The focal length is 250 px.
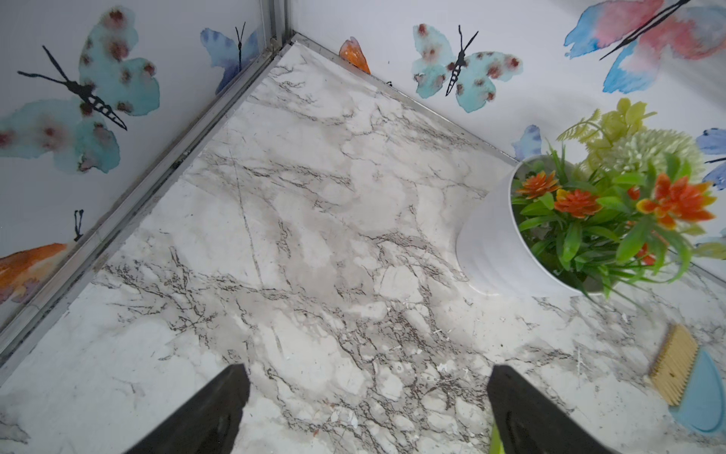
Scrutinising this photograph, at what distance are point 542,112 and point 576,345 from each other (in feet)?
0.98

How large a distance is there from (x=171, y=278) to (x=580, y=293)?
14.28 inches

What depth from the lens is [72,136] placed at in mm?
233

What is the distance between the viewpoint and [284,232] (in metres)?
0.28

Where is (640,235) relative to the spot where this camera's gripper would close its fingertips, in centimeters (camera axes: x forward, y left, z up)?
(5.3, -16.1, 4.8)

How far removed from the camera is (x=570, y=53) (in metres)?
0.30

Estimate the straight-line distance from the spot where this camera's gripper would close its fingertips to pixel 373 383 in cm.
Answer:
18.6

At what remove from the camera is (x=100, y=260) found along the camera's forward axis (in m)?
0.23

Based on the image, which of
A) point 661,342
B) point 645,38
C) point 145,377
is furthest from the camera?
point 661,342

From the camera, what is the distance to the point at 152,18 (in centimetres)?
25.1

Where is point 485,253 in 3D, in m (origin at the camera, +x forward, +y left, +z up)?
(0.258, -0.120, -0.021)

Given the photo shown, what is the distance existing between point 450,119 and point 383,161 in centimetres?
16.1

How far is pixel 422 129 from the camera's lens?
38.7 centimetres

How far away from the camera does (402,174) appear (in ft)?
1.15

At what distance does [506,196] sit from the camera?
0.22m

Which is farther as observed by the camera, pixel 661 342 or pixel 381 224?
pixel 661 342

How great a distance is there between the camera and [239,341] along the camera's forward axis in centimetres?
24.0

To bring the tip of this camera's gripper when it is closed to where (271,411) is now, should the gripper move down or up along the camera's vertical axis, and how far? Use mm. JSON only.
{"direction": "down", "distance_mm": 102}

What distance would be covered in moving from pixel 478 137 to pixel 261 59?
36.8 centimetres

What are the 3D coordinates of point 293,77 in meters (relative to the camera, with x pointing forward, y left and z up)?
(0.359, 0.103, 0.203)

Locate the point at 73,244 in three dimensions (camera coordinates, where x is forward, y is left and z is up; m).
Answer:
(0.272, 0.314, -0.012)

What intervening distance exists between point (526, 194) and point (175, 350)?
13.27 inches

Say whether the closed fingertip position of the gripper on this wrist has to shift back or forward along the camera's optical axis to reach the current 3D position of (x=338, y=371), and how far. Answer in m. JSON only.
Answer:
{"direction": "forward", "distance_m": 0.157}

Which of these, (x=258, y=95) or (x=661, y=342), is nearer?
(x=258, y=95)

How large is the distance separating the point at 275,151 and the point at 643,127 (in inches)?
14.67

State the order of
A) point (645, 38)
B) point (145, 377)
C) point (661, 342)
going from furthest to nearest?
1. point (661, 342)
2. point (645, 38)
3. point (145, 377)

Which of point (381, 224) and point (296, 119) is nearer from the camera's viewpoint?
point (381, 224)
